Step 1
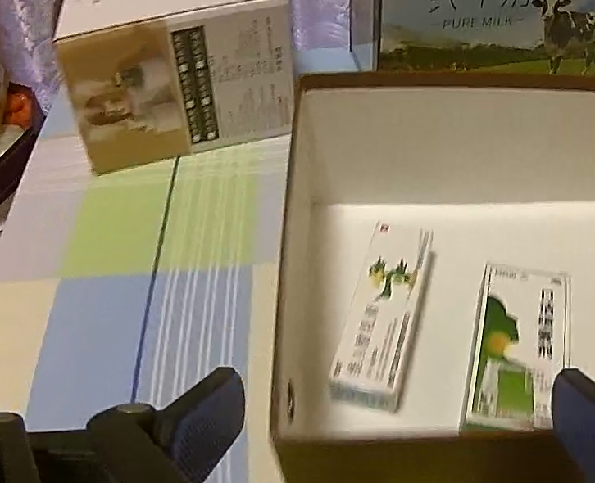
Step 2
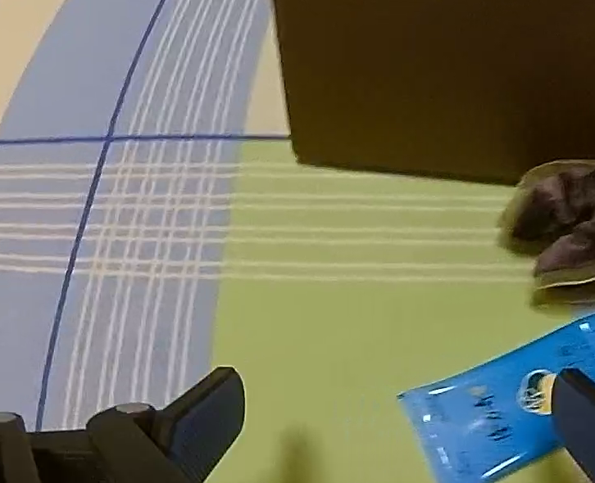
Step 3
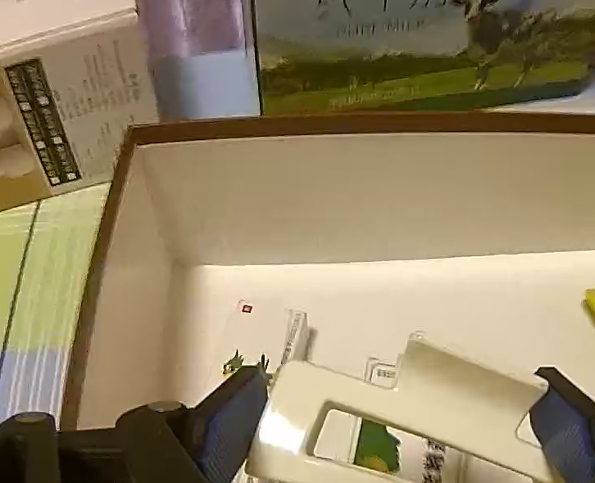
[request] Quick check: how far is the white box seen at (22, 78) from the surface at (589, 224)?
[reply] Estimated: 371mm.
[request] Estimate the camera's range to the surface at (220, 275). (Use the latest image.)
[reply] Approximately 381mm.
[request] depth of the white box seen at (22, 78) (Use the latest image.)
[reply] I'd say 351mm.
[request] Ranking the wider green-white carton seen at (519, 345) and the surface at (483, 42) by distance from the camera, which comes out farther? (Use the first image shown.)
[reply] The more distant is the surface at (483, 42).
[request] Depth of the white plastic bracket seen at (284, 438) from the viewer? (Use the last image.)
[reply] Its depth is about 134mm.
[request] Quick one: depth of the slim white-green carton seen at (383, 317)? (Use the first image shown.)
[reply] Roughly 360mm.
